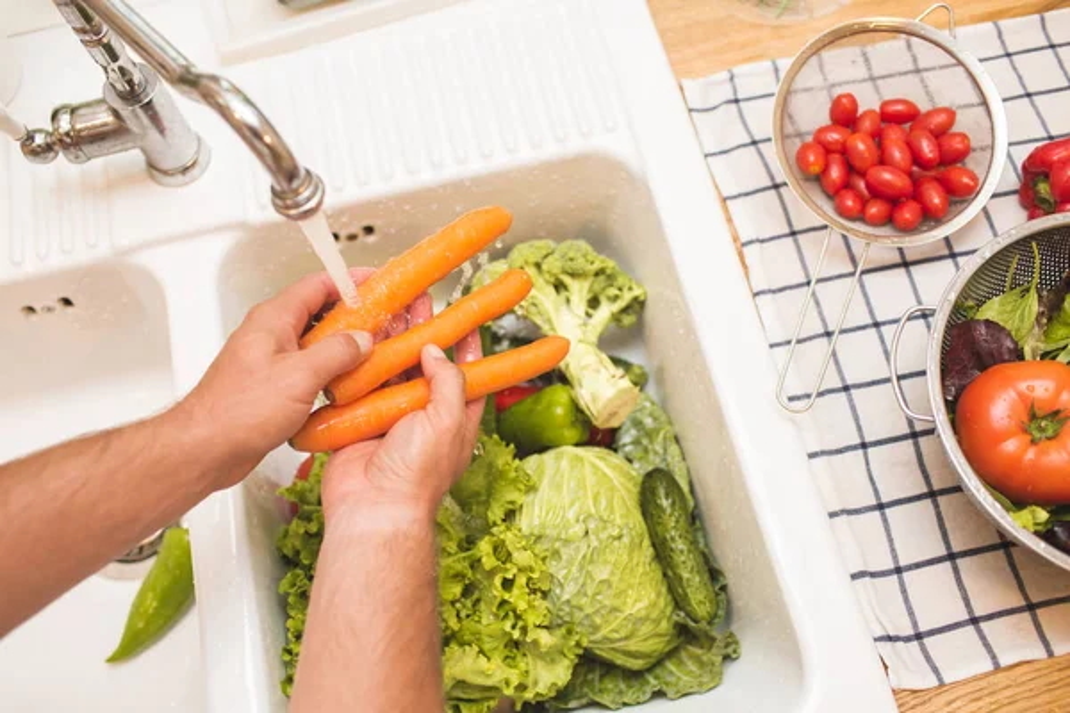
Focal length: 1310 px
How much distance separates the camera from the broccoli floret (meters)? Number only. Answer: 1.008
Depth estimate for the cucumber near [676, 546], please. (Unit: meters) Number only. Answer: 0.942
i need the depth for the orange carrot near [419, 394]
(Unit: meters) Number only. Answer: 0.877
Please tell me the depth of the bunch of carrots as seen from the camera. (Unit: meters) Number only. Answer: 0.902
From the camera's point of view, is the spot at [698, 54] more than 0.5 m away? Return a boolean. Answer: True
